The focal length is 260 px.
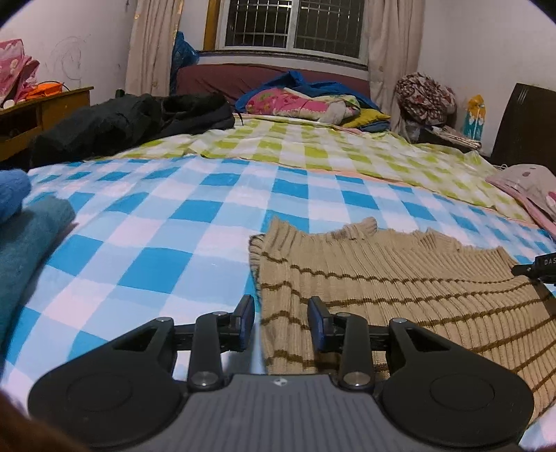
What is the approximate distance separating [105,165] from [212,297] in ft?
1.569

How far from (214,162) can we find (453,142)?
58.23 inches

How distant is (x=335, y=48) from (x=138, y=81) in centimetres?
171.2

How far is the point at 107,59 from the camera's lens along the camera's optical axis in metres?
1.364

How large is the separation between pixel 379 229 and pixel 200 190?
0.255 meters

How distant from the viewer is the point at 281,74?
1630 millimetres

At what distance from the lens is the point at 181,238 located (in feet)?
0.833

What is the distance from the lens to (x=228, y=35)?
181.5 cm

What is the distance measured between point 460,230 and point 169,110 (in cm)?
87.6

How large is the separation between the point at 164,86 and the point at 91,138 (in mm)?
1676

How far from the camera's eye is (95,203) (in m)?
0.308

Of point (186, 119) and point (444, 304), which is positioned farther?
point (186, 119)

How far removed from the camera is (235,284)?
8.23 inches

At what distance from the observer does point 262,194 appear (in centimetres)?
37.0

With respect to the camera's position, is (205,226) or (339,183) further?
(339,183)

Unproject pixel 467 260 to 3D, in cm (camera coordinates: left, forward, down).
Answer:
(-23.8, 26.6, 2.3)

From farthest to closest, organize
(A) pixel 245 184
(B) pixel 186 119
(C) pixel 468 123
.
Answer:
1. (C) pixel 468 123
2. (B) pixel 186 119
3. (A) pixel 245 184

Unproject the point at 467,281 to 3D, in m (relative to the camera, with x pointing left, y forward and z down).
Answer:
(-0.183, 0.203, 0.039)

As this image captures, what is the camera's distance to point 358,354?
7.1 cm

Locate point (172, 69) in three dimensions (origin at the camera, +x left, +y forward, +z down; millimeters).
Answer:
(922, 1719, -1478)

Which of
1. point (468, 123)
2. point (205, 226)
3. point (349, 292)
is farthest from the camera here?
point (468, 123)

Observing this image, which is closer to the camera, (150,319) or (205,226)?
(150,319)

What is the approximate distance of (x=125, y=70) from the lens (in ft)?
5.363
